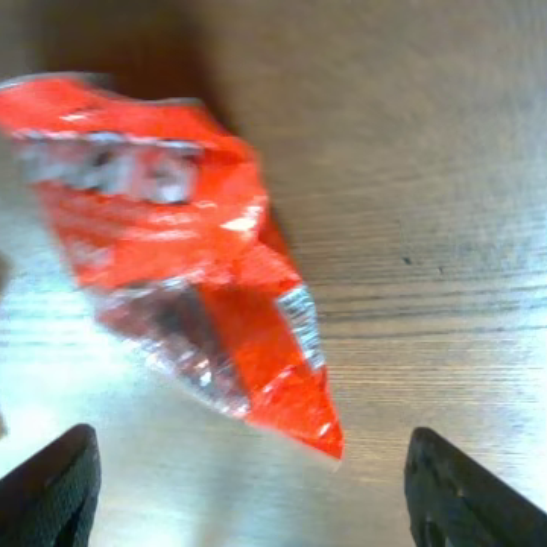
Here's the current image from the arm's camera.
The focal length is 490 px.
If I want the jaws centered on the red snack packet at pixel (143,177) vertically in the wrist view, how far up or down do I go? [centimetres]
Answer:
up: 3.5
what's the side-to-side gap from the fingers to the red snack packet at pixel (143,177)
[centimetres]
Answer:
left: 3.2
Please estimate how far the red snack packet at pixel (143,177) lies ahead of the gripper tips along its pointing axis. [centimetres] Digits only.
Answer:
7.4
